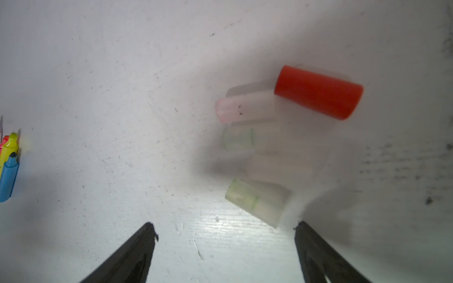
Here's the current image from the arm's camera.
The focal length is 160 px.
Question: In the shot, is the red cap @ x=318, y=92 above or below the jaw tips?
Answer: above

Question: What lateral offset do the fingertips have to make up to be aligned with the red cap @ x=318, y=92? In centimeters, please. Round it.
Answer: right by 5 cm

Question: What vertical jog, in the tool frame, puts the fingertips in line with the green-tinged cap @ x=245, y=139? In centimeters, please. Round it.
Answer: up by 4 cm

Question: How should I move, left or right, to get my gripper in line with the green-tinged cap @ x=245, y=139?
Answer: right

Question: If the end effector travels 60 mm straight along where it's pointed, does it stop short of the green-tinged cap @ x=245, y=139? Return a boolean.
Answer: false

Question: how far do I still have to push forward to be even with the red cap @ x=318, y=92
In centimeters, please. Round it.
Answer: 2 cm

